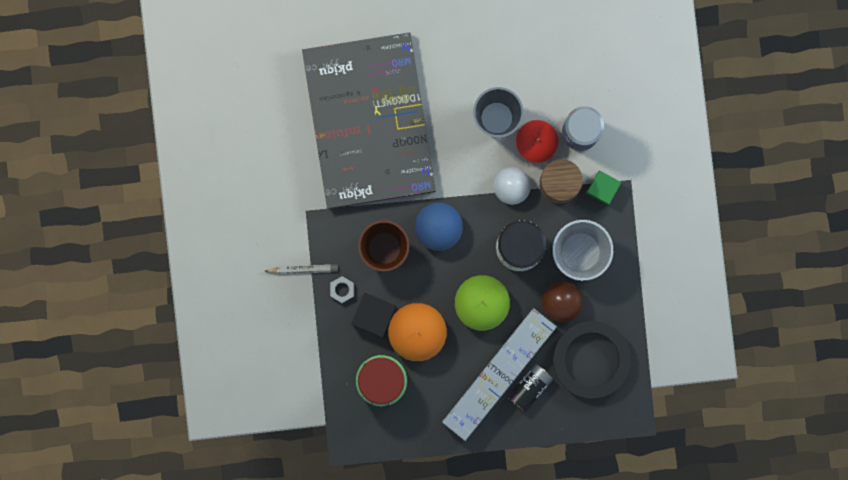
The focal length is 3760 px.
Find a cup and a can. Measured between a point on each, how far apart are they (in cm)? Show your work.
Cup: pixel (383, 245), depth ≈ 524.2 cm
Can: pixel (582, 128), depth ≈ 511.9 cm
Difference across the image ≈ 31.6 cm
Depth difference = 524.2 - 511.9 = 12.3 cm
Straight-line distance = √(difference across the image² + depth difference²) = √(31.6² + 12.3²) = 33.9 cm
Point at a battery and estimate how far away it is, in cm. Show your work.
Position in the image: (530, 387)
Edges: (516, 403), (544, 371)
Size in the image = √((544 - 516)² + (403 - 371)²) = 43 px
True size ≈ 6.0 cm
Depth = focal length · true size / size in the image = 3760 · 6.0 / 43 = 524.7 cm
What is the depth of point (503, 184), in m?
5.200
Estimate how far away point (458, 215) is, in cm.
520.2
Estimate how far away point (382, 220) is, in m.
5.153
